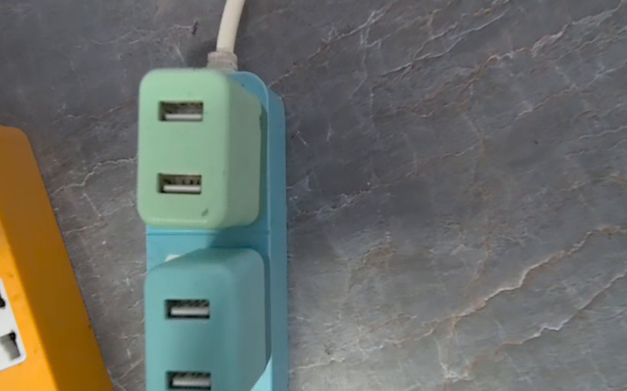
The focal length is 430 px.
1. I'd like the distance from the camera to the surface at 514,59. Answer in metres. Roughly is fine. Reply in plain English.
Looking through the camera, the surface at 514,59 is about 0.18 metres away.
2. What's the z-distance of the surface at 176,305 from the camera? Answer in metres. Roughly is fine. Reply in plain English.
Measured from the camera, the surface at 176,305 is 0.12 metres away.
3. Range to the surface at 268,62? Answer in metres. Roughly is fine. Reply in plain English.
The surface at 268,62 sits 0.19 metres from the camera.
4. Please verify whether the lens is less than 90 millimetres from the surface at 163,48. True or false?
False.
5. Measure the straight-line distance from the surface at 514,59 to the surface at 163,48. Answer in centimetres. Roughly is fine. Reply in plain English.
The actual distance between the surface at 514,59 and the surface at 163,48 is close to 15 centimetres.
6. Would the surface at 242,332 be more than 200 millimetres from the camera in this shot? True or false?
False.
